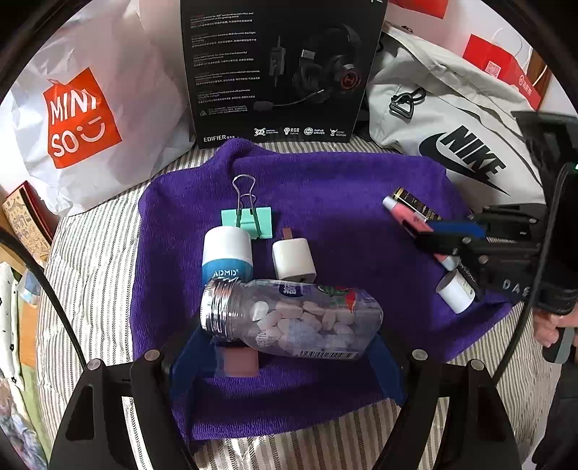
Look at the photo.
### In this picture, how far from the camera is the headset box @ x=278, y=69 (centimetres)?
roughly 17.9 centimetres

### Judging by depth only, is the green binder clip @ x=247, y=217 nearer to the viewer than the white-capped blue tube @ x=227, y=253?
no

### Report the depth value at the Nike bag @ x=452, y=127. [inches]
roughly 7.3 inches

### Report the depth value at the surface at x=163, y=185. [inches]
roughly 6.9 inches

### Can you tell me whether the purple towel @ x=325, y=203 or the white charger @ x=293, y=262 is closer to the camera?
the white charger

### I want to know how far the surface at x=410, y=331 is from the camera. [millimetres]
roughly 155 millimetres

